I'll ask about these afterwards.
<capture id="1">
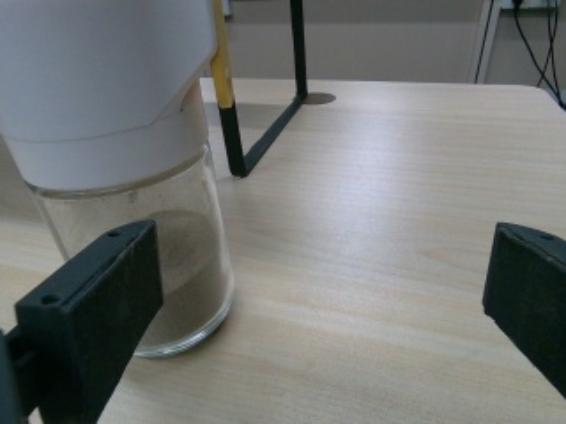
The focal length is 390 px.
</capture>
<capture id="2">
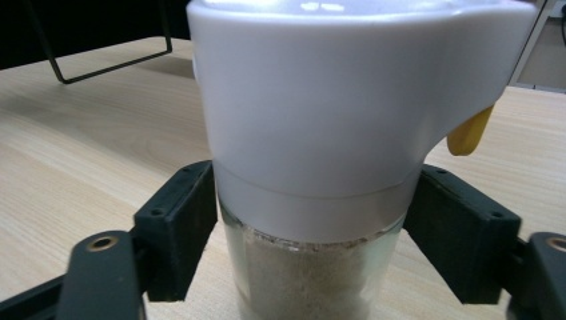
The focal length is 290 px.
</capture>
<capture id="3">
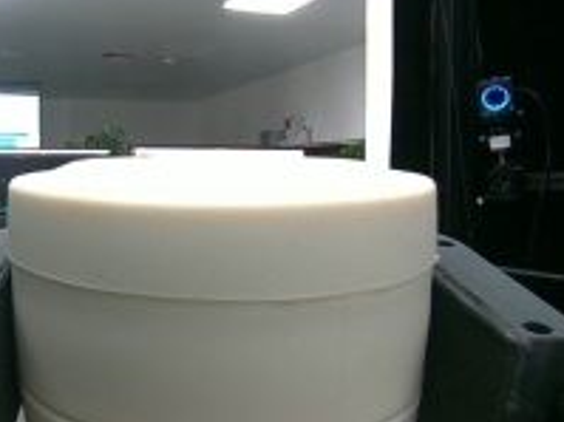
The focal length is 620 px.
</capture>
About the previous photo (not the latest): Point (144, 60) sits 42.9 cm from the camera.
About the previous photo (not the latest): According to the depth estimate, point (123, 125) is 26.3 cm from the camera.
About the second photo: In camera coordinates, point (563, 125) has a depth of 27.1 cm.
